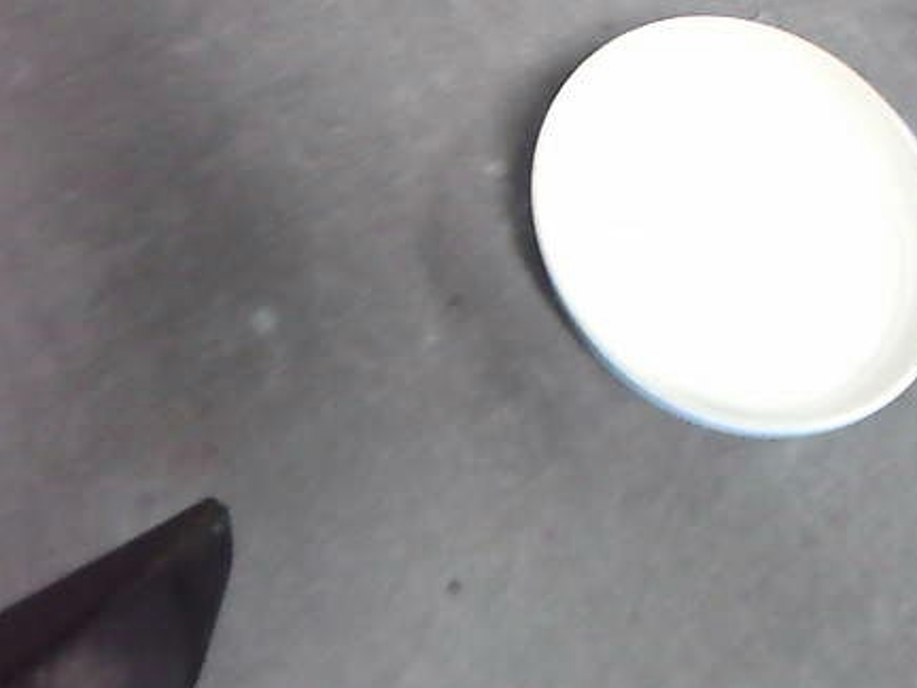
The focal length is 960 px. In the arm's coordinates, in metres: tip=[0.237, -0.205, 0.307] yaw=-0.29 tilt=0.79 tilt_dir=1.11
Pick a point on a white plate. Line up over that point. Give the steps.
White plate: at (741, 219)
Where the gripper would land: (478, 660)
Offset right in the picture: about 0.116 m
Offset up in the picture: about 0.195 m
Picture right, in the arm's axes = (cos(yaw), sin(yaw)) = (cos(-0.29), sin(-0.29)) = (0.958, -0.286)
Picture up, in the arm's axes = (-sin(yaw), cos(yaw)) = (0.286, 0.958)
Move = offset right * picture right + offset up * picture up = 0.116 * (0.958, -0.286) + 0.195 * (0.286, 0.958) = (0.167, 0.154) m
Target = tip + move = (0.237, -0.205) + (0.167, 0.154) = (0.404, -0.051) m
Length of the move = sqrt(0.167^2 + 0.154^2) = 0.227 m
Lined up before the move (within 0.02 m)? 0.227 >= 0.02, so no
